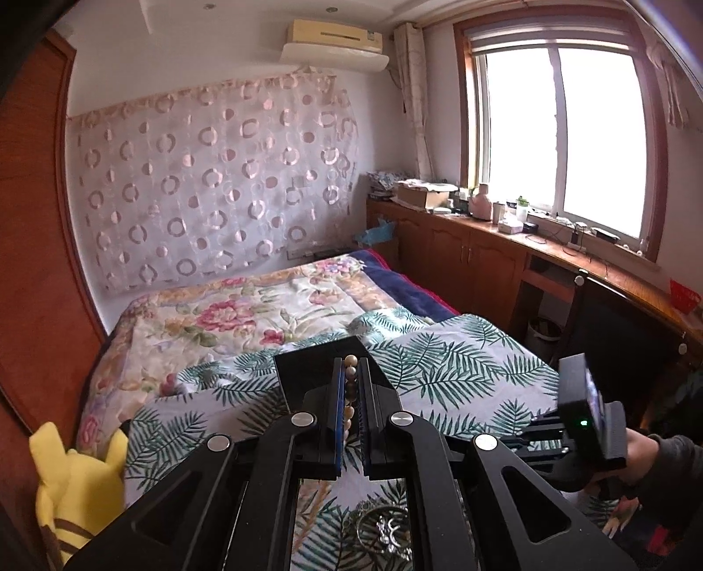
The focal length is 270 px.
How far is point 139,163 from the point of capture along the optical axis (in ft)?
4.232

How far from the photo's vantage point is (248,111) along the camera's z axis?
5.020ft

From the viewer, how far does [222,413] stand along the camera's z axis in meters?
0.333

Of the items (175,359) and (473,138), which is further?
(473,138)

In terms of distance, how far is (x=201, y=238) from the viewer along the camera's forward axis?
1.785 meters

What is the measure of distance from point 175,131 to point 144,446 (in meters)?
2.004

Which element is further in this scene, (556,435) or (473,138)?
(473,138)

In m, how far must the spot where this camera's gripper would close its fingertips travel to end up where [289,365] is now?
0.265

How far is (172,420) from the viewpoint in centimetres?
30.7

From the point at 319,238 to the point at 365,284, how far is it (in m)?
1.077

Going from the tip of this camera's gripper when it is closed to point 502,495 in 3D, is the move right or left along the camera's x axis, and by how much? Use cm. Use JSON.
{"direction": "right", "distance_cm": 3.6}

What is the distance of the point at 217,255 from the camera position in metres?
1.907

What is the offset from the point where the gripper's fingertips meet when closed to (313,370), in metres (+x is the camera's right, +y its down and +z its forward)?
(-0.054, 0.070, 0.254)

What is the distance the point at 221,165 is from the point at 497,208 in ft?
6.291

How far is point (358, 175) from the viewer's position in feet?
7.127

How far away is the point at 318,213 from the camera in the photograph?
2146mm

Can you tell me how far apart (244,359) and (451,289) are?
1.375m

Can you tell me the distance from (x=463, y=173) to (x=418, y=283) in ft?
3.102

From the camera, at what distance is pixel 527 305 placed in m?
1.379

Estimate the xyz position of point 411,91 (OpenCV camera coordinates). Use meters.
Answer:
(0.496, -1.695, 1.684)

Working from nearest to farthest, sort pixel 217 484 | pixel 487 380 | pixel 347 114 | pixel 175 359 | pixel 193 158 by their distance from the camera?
pixel 217 484
pixel 487 380
pixel 175 359
pixel 193 158
pixel 347 114

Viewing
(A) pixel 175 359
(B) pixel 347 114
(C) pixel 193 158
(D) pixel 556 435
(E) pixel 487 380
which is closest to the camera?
(D) pixel 556 435

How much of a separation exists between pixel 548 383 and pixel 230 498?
481 mm

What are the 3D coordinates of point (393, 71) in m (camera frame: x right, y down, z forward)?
(0.389, -2.068, 1.790)

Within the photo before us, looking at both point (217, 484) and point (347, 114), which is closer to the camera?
point (217, 484)

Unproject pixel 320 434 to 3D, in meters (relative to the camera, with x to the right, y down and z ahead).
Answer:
(-0.009, 0.042, 0.076)

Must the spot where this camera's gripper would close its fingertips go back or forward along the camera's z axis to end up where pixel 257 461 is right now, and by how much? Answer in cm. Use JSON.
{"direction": "back", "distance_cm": 7.2}
